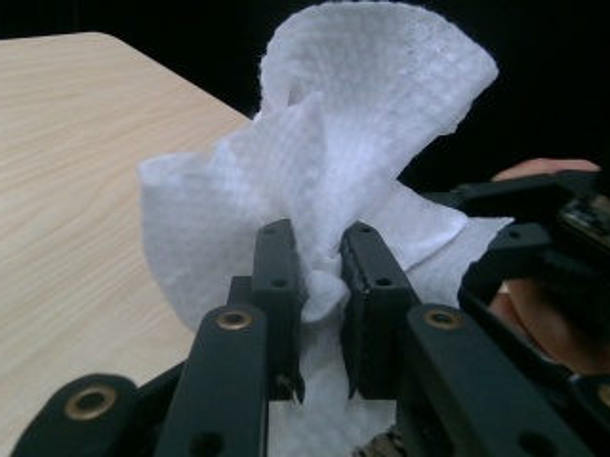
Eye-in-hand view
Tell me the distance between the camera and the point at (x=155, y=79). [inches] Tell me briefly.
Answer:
18.8 inches or so.
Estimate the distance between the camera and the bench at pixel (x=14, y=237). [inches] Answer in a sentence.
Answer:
I'd estimate 9.8 inches.
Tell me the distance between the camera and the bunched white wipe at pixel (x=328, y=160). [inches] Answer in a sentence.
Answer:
The camera is 4.1 inches from the bunched white wipe at pixel (x=328, y=160).
